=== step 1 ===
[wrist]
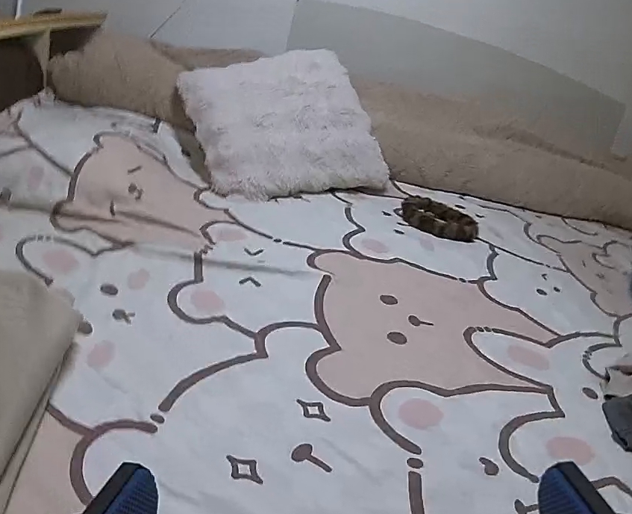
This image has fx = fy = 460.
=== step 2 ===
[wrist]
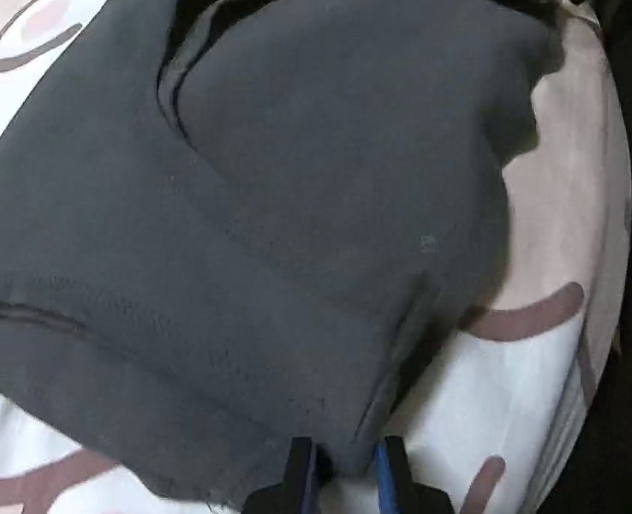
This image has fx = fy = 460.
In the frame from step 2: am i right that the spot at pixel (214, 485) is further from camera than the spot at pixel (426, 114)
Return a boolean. false
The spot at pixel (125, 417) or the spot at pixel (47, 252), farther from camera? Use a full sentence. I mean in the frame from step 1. Between the spot at pixel (125, 417) and the spot at pixel (47, 252), the one lying at greater depth is the spot at pixel (47, 252).
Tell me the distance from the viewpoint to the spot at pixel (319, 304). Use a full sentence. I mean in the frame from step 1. From where the picture was taken, the spot at pixel (319, 304) is about 57.8 cm away.
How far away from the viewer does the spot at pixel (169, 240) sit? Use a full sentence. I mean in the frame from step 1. The depth at the spot at pixel (169, 240) is 65.8 cm.
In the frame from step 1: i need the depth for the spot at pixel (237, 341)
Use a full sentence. The camera's distance to the spot at pixel (237, 341) comes out to 49.0 cm.
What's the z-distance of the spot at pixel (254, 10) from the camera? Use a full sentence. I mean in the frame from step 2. The camera is separated from the spot at pixel (254, 10) by 19.3 cm.
